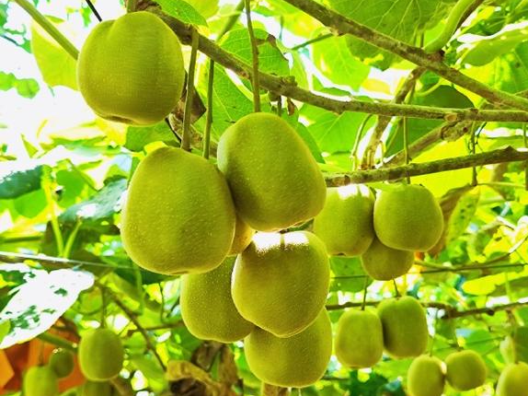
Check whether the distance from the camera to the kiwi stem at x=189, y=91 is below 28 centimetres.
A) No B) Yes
A
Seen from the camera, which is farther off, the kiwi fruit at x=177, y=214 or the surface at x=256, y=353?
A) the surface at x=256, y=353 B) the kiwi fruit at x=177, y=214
A
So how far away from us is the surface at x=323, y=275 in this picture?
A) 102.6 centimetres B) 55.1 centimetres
B
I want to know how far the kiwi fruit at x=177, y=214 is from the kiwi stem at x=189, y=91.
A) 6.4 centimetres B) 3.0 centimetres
A
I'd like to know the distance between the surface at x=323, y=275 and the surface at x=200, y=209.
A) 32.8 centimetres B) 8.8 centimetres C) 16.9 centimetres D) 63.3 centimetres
B
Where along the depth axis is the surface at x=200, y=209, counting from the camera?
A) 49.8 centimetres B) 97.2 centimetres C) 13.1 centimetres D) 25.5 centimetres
A
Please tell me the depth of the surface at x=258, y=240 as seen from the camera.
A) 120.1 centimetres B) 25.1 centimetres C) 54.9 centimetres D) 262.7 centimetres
C
